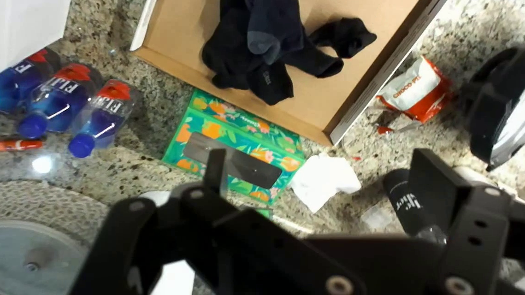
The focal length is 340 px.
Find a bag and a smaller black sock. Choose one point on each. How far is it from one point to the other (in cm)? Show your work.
Bag: pixel (11, 13), depth ~ 40.4 cm
Smaller black sock: pixel (347, 39), depth ~ 53.8 cm
Gap across the image ~ 43.7 cm
Depth gap = 53.8 - 40.4 = 13.4 cm
Total distance = sqrt(gap across the image**2 + depth gap**2) = sqrt(43.7**2 + 13.4**2) = 45.7 cm
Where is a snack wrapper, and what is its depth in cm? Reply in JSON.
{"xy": [416, 89], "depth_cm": 59.8}
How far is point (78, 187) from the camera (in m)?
0.586
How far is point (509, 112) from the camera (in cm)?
50.4
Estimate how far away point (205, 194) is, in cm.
11.6
